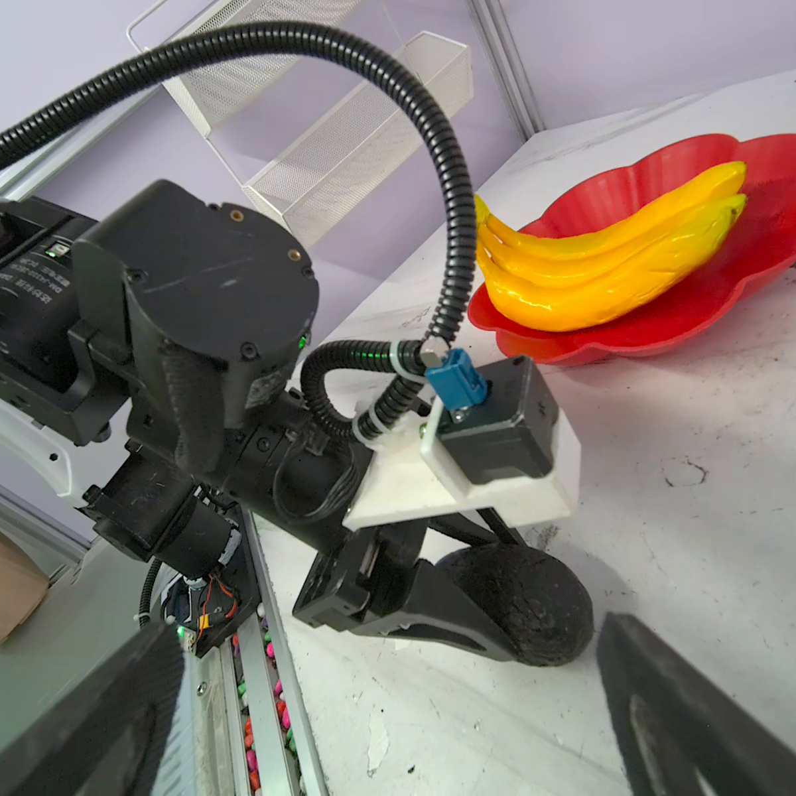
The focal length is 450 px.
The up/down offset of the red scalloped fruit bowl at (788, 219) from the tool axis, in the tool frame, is 4.6 centimeters up.
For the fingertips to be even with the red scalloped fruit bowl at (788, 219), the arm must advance 24.0 centimeters.
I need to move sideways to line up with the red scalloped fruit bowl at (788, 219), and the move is 26.7 centimeters to the right.
